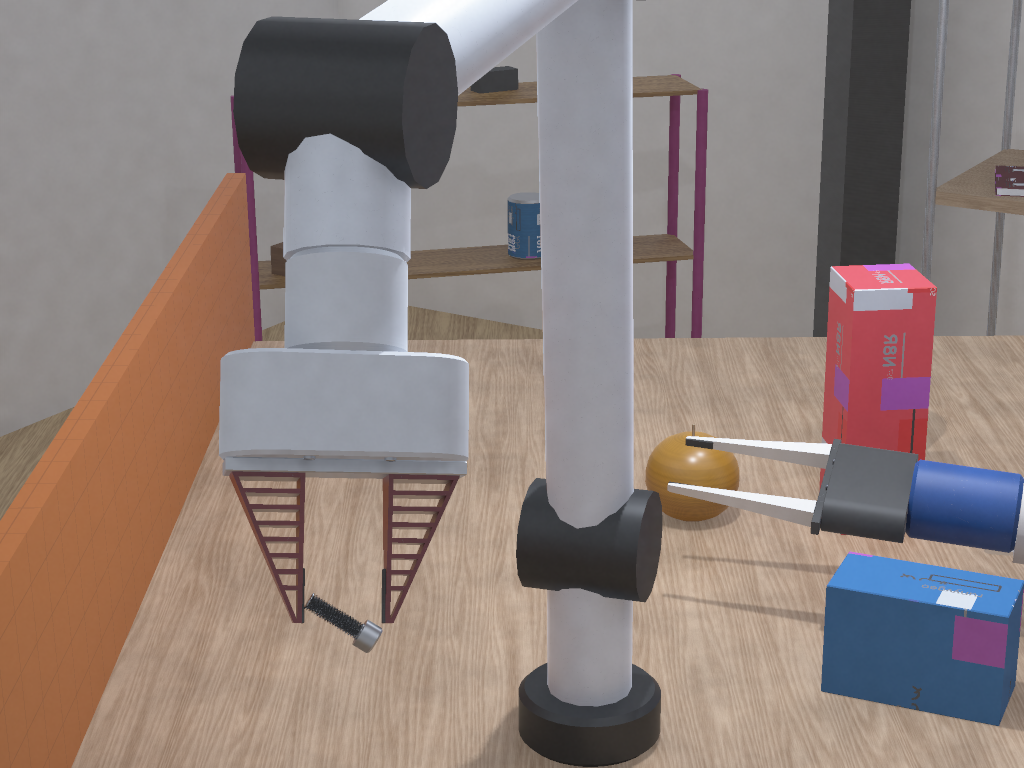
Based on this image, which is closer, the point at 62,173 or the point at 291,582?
the point at 291,582

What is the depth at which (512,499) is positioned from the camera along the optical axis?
1608mm

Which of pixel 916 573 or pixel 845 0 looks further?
pixel 845 0

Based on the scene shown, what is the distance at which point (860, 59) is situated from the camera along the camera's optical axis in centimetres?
403.7

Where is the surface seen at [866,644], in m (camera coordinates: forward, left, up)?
(1.255, -0.239, -0.176)

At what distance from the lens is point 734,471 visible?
153.7 cm

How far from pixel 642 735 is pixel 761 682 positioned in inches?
5.37

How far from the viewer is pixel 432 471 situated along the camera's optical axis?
0.79 metres

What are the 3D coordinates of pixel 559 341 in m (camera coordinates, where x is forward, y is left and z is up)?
(1.110, -0.028, 0.025)

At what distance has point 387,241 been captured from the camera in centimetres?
78.9

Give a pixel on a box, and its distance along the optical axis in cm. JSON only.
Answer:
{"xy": [878, 357], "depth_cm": 148.2}

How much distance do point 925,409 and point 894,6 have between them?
8.785 ft

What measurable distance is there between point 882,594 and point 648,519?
187 millimetres

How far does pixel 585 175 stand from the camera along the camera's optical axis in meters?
1.06

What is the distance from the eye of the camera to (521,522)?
3.815 ft

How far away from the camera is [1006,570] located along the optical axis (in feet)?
4.80

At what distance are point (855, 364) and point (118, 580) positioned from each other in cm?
59.5

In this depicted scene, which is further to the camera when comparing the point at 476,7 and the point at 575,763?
the point at 575,763
